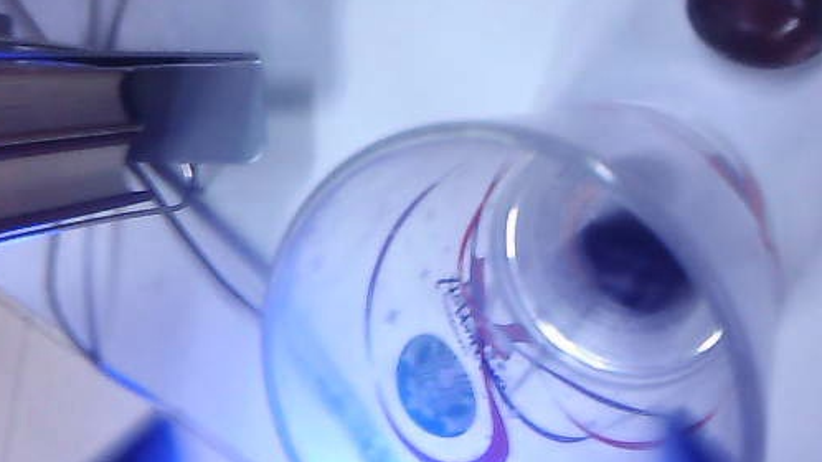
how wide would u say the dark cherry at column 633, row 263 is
Approx. 2.7 centimetres

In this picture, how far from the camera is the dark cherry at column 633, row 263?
Approx. 18.7 centimetres

